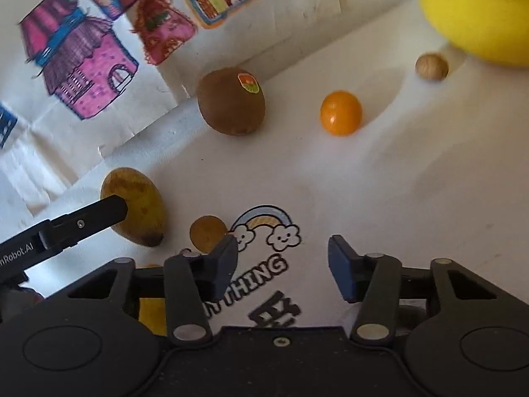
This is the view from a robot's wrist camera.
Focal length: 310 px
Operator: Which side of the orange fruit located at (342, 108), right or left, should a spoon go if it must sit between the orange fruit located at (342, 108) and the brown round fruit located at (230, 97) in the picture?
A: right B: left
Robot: B
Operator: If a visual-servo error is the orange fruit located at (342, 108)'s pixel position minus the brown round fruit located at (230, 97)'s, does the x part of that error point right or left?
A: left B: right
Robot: B
